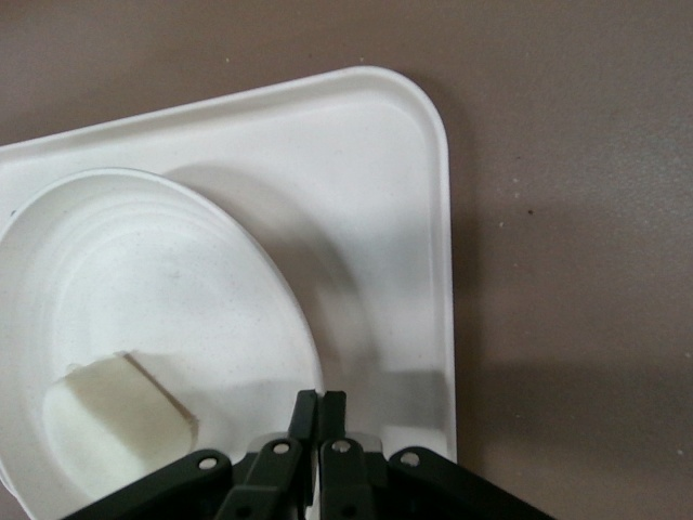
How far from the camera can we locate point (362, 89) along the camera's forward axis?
0.15 metres

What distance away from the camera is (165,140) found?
197 mm

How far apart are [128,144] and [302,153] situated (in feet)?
0.33

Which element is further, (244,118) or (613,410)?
(244,118)

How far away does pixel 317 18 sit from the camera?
0.17 metres

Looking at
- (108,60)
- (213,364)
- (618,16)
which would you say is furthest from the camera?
(108,60)

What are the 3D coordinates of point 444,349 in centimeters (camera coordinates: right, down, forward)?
(3.5, 3.2, 15.2)

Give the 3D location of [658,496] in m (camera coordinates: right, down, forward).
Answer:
(0.099, 0.075, 0.133)

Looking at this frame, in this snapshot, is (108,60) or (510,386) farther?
(108,60)

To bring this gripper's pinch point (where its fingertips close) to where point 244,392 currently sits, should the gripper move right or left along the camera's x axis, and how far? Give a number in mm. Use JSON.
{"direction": "left", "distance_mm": 36}

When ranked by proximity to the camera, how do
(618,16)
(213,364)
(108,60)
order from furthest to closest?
(108,60)
(213,364)
(618,16)

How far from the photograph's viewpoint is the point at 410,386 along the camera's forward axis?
0.16m

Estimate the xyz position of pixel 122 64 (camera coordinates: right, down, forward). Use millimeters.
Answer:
(-114, -100, 209)

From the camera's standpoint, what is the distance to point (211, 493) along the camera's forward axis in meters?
0.10

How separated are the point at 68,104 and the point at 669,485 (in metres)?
0.32

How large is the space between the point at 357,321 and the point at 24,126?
235 millimetres

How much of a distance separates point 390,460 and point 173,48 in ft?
0.65

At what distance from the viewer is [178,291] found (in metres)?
0.19

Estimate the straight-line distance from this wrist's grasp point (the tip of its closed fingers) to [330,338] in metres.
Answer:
0.03

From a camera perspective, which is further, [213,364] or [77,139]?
[77,139]

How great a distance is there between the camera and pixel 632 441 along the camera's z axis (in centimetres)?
13.4

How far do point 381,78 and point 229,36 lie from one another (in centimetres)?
8.0

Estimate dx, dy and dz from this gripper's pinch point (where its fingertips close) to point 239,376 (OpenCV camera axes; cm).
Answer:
(-3.8, -0.8, 2.3)

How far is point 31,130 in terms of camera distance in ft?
0.80

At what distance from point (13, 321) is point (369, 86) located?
21.6 cm

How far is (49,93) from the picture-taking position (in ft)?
0.77

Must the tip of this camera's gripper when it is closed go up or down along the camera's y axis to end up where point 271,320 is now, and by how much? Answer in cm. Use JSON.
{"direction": "up", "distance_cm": 3.5}
